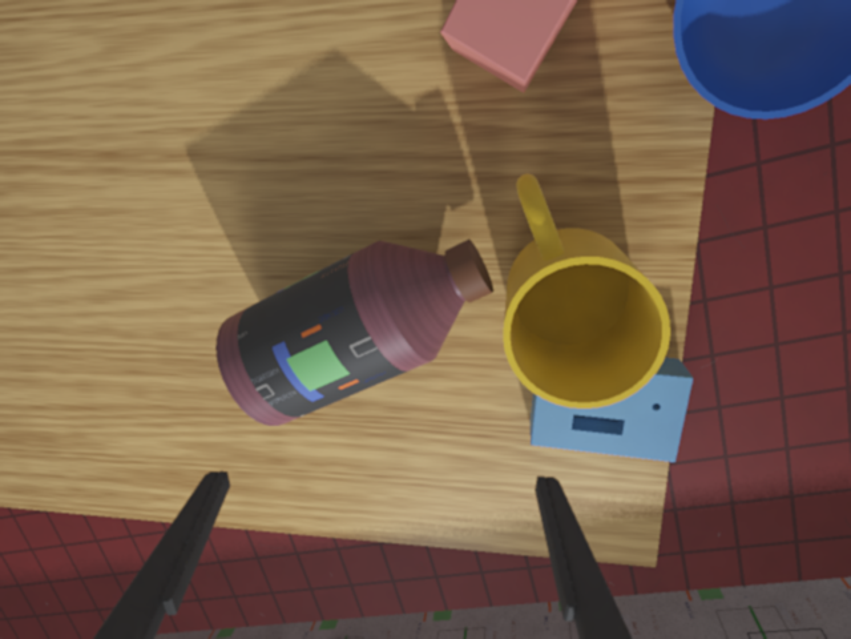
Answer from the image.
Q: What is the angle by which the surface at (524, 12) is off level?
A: About 0°.
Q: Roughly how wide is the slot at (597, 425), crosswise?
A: About 1.0 centimetres.
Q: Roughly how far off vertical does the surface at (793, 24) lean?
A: About 90°.
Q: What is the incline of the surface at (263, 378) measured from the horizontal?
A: About 1°.
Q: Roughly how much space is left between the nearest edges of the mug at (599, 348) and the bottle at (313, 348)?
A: About 0.6 centimetres.
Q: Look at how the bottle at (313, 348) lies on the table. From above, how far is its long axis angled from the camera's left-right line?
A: About 28°.
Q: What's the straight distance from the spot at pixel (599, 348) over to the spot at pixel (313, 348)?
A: About 15.3 centimetres.
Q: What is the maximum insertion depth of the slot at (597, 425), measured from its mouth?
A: About 1.5 centimetres.
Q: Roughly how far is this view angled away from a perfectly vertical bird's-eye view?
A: About 20°.
